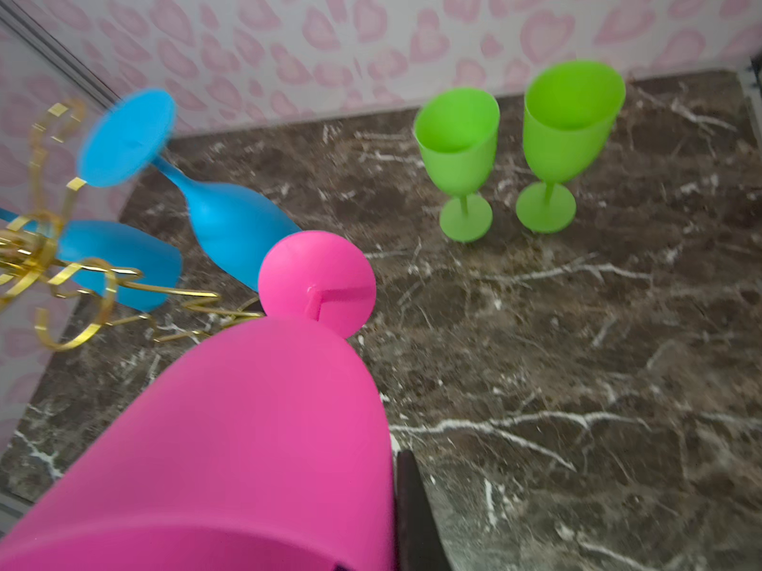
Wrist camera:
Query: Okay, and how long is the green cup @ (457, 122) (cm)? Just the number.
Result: 18.2
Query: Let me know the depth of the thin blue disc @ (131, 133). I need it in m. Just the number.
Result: 0.217
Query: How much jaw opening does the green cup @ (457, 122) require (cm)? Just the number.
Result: 7.3
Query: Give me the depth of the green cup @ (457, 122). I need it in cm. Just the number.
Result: 35.8
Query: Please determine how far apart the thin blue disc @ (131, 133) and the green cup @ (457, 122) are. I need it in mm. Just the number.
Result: 299
